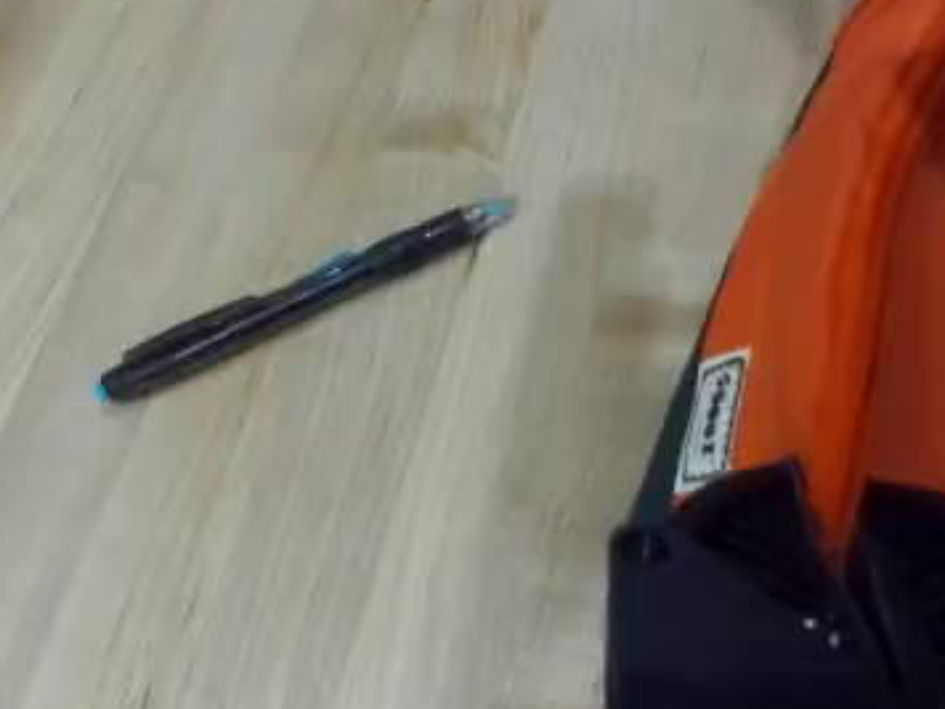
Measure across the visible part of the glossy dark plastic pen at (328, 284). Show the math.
True size ~ 14.6 cm
Edges: (96, 390), (512, 201)
Apparent size = sqrt((512 - 96)**2 + (390 - 201)**2) = 457 px
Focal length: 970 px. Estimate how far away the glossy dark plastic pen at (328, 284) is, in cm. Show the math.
Distance = focal length * true size / apparent size = 970 * 14.6 / 457 = 31.0 cm
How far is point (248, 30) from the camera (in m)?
0.374
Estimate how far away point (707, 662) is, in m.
0.118
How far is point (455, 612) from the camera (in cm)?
27.4
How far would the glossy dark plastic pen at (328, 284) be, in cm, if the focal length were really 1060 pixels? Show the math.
Distance = focal length * true size / apparent size = 1060 * 14.6 / 457 = 33.9 cm
